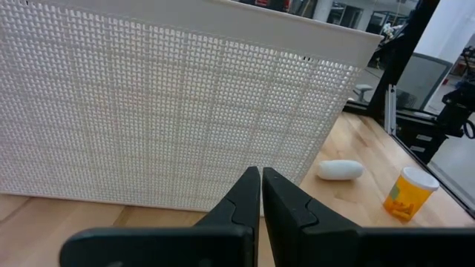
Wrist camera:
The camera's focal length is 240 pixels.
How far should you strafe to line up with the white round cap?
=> Right: 23.3 cm
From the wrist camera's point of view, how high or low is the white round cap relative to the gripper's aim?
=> Down: 10.9 cm
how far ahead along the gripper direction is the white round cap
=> About 19.0 cm
